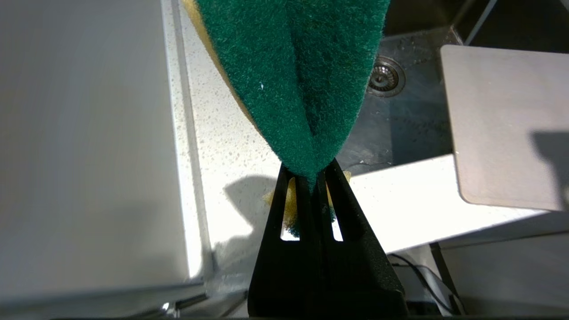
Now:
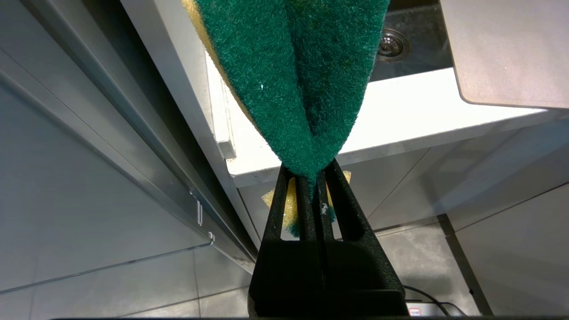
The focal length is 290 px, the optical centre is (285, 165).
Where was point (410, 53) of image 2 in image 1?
[406, 87]
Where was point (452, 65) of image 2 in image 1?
[451, 151]
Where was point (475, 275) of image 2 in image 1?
[458, 292]
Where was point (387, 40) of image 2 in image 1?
[382, 69]
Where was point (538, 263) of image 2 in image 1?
[520, 297]
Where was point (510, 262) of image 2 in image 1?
[492, 289]
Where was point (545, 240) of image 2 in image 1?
[528, 279]
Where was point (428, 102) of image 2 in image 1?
[423, 200]
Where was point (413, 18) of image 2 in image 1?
[410, 44]
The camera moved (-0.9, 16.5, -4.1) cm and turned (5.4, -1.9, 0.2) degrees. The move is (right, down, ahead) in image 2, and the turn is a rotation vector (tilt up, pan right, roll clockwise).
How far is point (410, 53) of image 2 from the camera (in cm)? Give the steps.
In image 1: (406, 87)
Lens distortion: small
Without the rotation = (406, 87) rotated by (-5.4, 1.9, -0.2) degrees = (415, 114)
Parallax in y = 114 − 53 = 61 px
Pixels from centre = 114 − 165 = -51 px
Depth = (focal length × move down − pixels from centre × move ahead) ÷ parallax = (290 × 16.5 − (-51) × (-4.1)) ÷ 61 = (4785 − 209.1) ÷ 61 = 4575.9 ÷ 61 = 75.0 cm
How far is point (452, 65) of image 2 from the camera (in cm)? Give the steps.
In image 1: (451, 151)
Lens distortion: small
Without the rotation = (451, 151) rotated by (-5.4, 1.9, -0.2) degrees = (464, 178)
Parallax in y = 178 − 65 = 113 px
Pixels from centre = 178 − 165 = 13 px
Depth = (focal length × move down − pixels from centre × move ahead) ÷ parallax = (290 × 16.5 − 13 × (-4.1)) ÷ 113 = (4785 − (-53.3)) ÷ 113 = 4838.3 ÷ 113 = 42.8 cm
